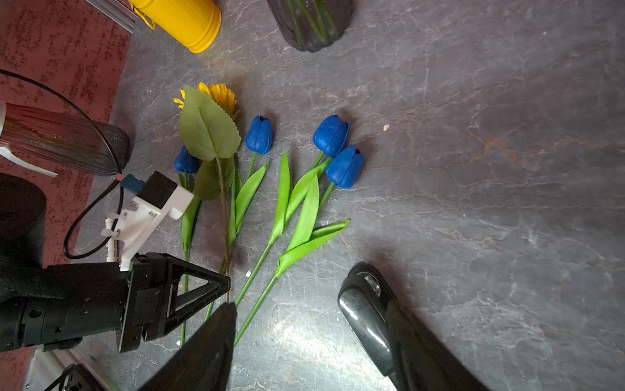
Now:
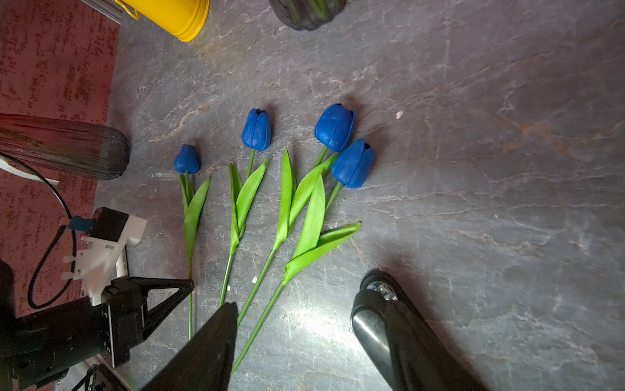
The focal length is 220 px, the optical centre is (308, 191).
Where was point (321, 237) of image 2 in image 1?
[314, 232]
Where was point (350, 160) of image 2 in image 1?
[342, 163]
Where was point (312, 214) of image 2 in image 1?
[307, 210]
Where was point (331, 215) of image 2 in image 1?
[324, 213]
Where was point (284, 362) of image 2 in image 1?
[272, 353]
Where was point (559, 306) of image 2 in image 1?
[514, 292]
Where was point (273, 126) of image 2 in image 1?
[274, 132]
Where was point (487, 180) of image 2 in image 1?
[457, 185]
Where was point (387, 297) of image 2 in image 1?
[374, 287]
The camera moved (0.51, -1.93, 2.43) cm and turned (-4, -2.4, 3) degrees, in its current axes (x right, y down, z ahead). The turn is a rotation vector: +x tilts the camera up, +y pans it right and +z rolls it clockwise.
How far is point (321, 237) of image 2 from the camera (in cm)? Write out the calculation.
In image 1: (314, 232)
Lens distortion: small
With the camera's turn undone = (314, 232) rotated by (4, 2.4, -3) degrees = (325, 216)
Parallax in y = 216 - 237 = -21 px
Pixels from centre = 216 - 191 = 25 px
Depth = (focal length * move down - pixels from centre * move ahead) / parallax = (220 * (-1.93) - 25 * 2.43) / (-21) = (-424.6 - 60.75) / (-21) = -485.35 / (-21) = 23.1 cm
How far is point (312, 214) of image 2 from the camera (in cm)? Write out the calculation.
In image 1: (307, 210)
Lens distortion: small
With the camera's turn undone = (307, 210) rotated by (4, 2.4, -3) degrees = (317, 194)
Parallax in y = 194 - 214 = -20 px
Pixels from centre = 194 - 191 = 3 px
Depth = (focal length * move down - pixels from centre * move ahead) / parallax = (220 * (-1.93) - 3 * 2.43) / (-20) = (-424.6 - 7.29) / (-20) = -431.89 / (-20) = 21.6 cm
